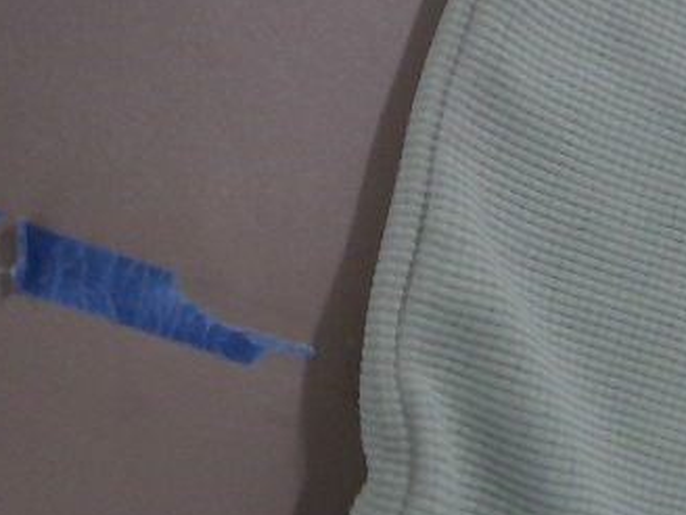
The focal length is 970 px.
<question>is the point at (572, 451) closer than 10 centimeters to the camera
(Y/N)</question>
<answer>N</answer>
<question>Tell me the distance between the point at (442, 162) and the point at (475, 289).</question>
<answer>Roughly 2.2 centimeters</answer>
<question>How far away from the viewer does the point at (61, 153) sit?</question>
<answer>Roughly 14.7 centimeters</answer>
